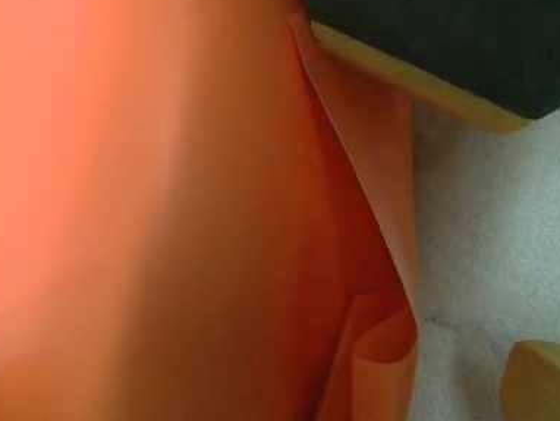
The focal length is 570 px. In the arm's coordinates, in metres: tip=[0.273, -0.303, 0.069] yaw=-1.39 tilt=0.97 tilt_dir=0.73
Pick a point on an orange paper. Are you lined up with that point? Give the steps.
Orange paper: at (63, 159)
Spot straight below the gripper: (214, 370)
Error right in the image ≈ -0.013 m
Error up in the image ≈ 0.033 m
Image right, in the arm's axes = (cos(yaw), sin(yaw)) = (cos(-1.39), sin(-1.39)) = (0.180, -0.984)
Image up, in the arm's axes = (-sin(yaw), cos(yaw)) = (0.984, 0.180)
Move = error right * image right + error up * image up = -0.013 * (0.180, -0.984) + 0.033 * (0.984, 0.180) = (0.030, 0.019) m
Goal = tip + move = (0.273, -0.303) + (0.030, 0.019) = (0.303, -0.284) m
Distance to move = sqrt(0.030^2 + 0.019^2) = 0.036 m
Lined up (within 0.02 m)? 0.036 >= 0.02, so no
